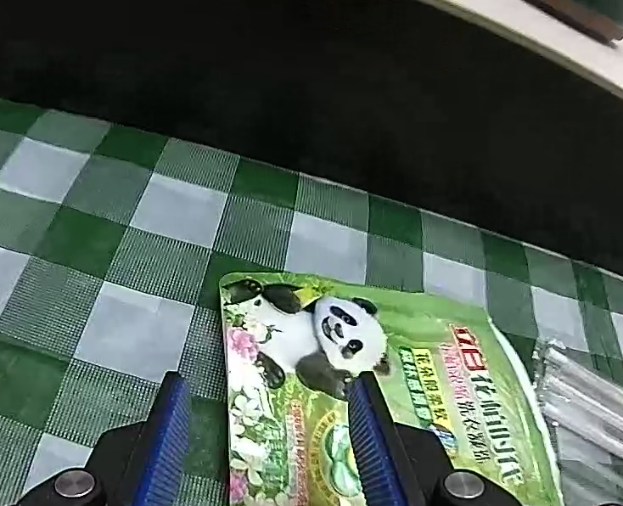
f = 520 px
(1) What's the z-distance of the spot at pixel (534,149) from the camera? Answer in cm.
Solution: Around 22.3 cm.
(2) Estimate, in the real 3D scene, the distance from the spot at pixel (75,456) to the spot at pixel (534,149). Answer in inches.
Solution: ~8.7 in
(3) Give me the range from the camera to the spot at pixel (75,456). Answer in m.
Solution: 0.124 m or so.
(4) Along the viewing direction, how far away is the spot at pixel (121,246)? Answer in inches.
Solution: The camera is 6.9 in from the spot at pixel (121,246).
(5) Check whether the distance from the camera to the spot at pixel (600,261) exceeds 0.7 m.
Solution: no
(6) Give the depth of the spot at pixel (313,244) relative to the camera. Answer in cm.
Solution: I'd estimate 20.6 cm.
